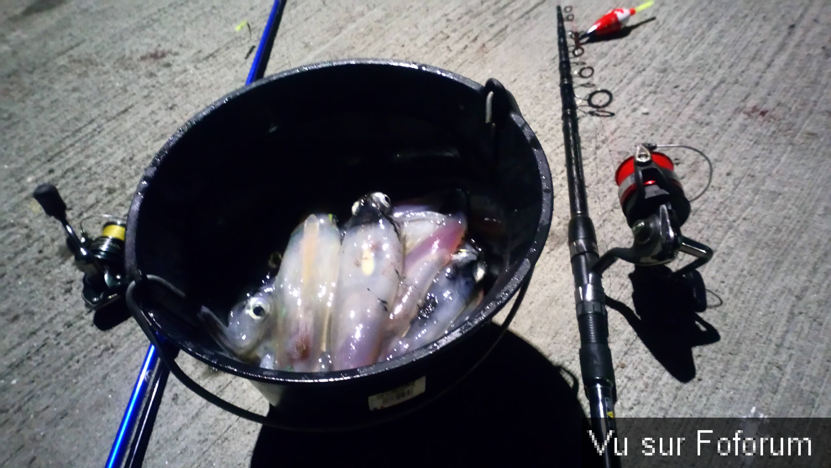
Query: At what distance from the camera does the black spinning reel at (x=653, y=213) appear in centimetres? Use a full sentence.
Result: Measured from the camera, the black spinning reel at (x=653, y=213) is 54.7 cm away.
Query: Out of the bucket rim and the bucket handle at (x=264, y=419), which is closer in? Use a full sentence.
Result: Between the bucket rim and the bucket handle at (x=264, y=419), the lens is nearest to the bucket rim.
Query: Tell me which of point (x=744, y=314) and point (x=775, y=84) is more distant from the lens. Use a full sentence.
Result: Seen from the camera, of point (x=744, y=314) and point (x=775, y=84) the further one is point (x=775, y=84).
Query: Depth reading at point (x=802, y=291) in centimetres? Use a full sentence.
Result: The estimated depth of point (x=802, y=291) from the camera is 59.0 cm.
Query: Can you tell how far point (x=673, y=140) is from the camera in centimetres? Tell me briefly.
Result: The depth of point (x=673, y=140) is 70.2 cm.
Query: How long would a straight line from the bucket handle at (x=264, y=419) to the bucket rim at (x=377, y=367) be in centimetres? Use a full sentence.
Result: Measured in 3D, the distance from the bucket handle at (x=264, y=419) to the bucket rim at (x=377, y=367) is 10.6 cm.
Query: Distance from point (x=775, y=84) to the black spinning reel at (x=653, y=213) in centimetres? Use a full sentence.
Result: The 3D distance between the black spinning reel at (x=653, y=213) and point (x=775, y=84) comes to 33.2 cm.
